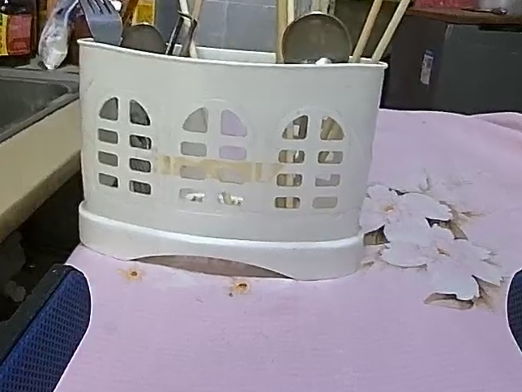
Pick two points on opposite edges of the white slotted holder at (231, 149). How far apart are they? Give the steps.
True size ~ 17.6 cm
Edges: (81, 148), (369, 172)
Size in the image = sqrt((369 - 81)**2 + (172 - 148)**2) = 289 px
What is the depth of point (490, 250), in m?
0.341
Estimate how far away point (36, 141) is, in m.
0.444
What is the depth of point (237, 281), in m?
0.282
